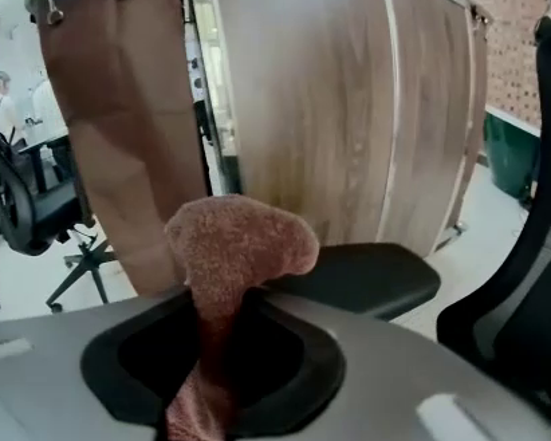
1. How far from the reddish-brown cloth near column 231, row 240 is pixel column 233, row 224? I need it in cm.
0.8 cm.
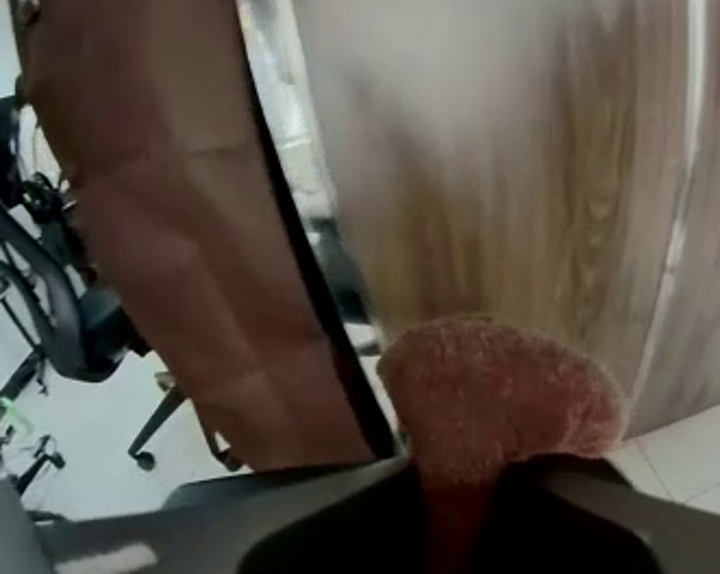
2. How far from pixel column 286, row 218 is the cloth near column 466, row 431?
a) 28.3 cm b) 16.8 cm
a)
